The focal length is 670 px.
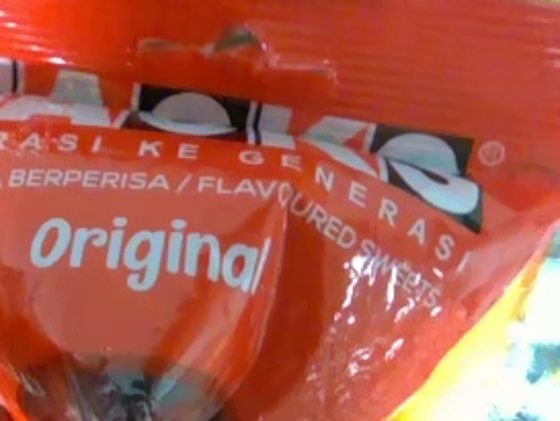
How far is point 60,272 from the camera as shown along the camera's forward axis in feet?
0.290

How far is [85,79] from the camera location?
4.04 inches

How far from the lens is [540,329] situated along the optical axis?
0.136 meters

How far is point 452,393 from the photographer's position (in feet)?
0.452

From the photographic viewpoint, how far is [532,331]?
136mm

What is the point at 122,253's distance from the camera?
0.090 meters

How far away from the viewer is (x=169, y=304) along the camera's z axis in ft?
0.297

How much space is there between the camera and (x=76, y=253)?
0.292 feet
